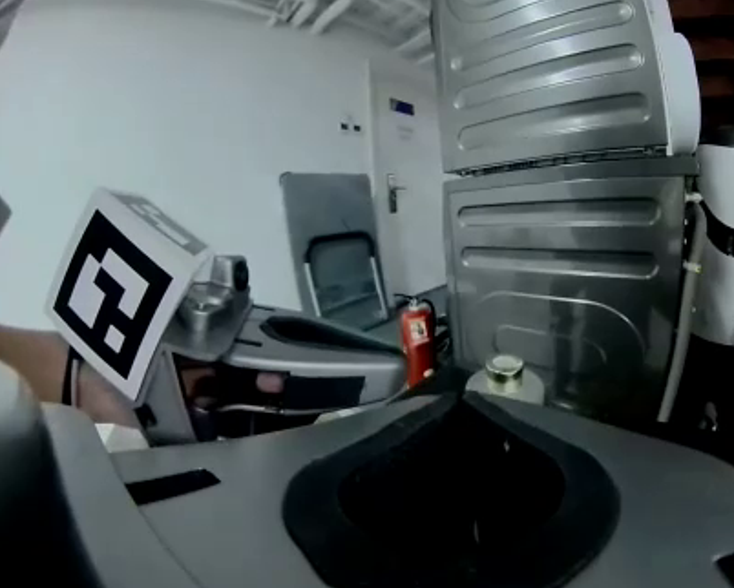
camera to point (404, 77) distance pls -> The depth is 2.07 meters.
Judging from the image, how far is point (404, 77) from point (324, 156)? -> 1.17 meters or so.
distance camera point (324, 156) -> Around 1.85 meters.
Need to know the nearer one: point (503, 92) or point (276, 232). -> Point (503, 92).
Measure how far point (387, 35) and point (503, 92) are from each other. -> approx 2.30 meters
